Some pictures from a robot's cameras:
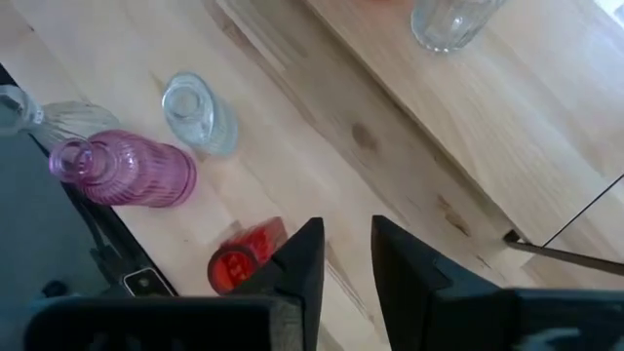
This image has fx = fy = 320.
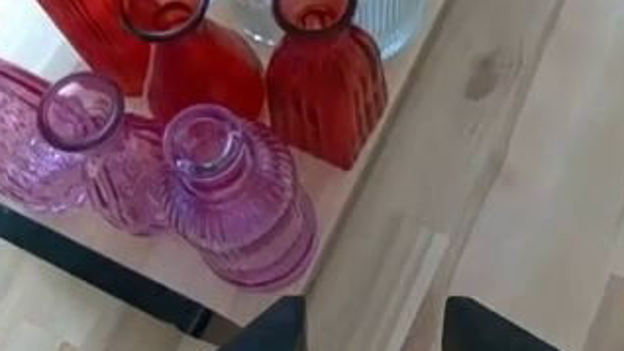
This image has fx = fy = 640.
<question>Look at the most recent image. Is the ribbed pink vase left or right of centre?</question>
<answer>left</answer>
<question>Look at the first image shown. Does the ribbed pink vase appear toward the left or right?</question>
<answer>left</answer>
